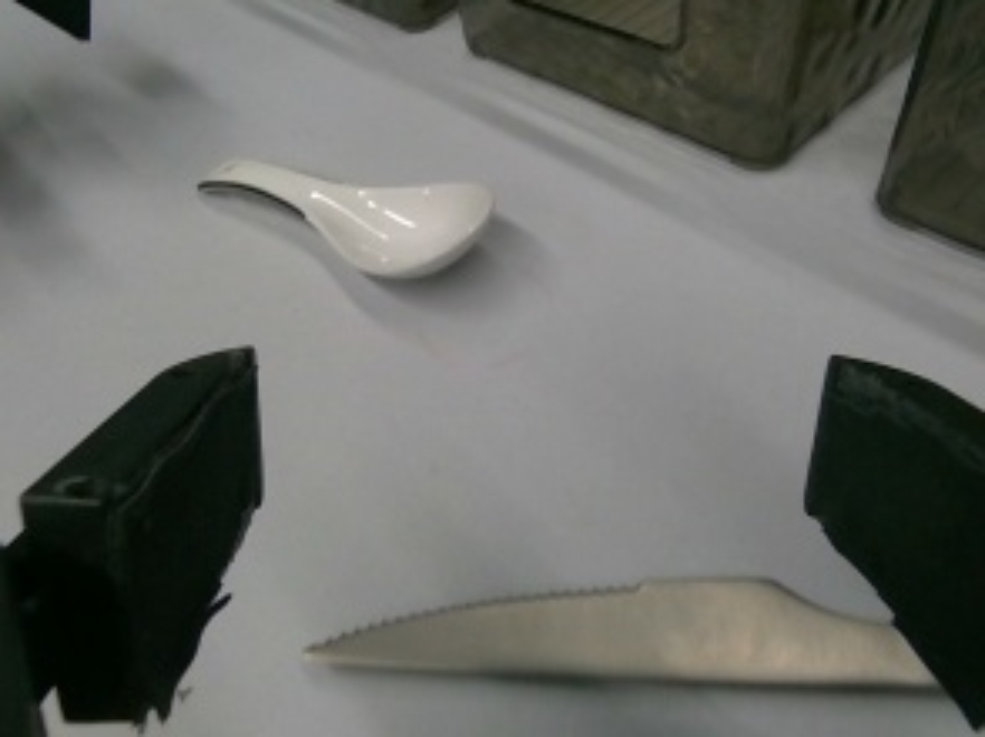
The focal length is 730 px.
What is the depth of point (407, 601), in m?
0.161
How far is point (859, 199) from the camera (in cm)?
21.3
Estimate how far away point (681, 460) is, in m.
0.170
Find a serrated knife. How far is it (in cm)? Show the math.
Pixel: (621, 638)
Edge pixels: (621, 679), (623, 588)
Apparent size = sqrt((623 - 621)^2 + (679 - 588)^2) = 91 px
Actual size: about 1.7 cm
Distance = focal length * actual size / apparent size = 730 * 1.7 / 91 = 13.6 cm
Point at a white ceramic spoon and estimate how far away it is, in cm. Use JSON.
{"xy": [373, 219], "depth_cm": 23.2}
